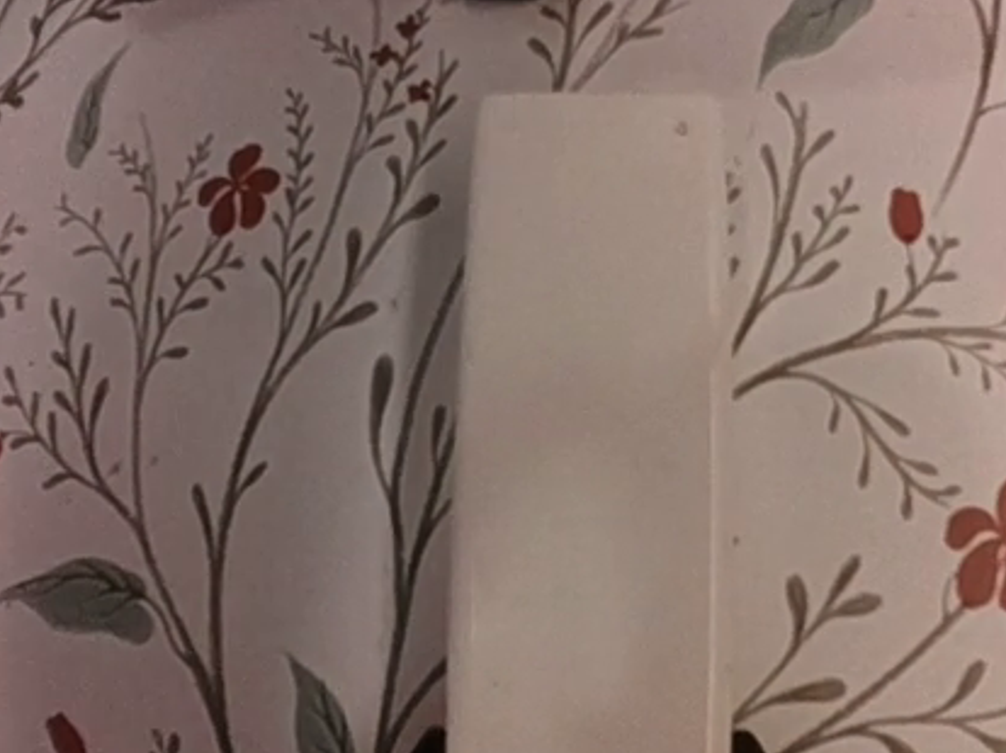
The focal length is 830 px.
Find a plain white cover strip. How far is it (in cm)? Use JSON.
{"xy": [586, 676], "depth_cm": 7.7}
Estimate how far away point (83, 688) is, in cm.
10.2
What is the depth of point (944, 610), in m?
0.098
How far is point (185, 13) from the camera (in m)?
0.129
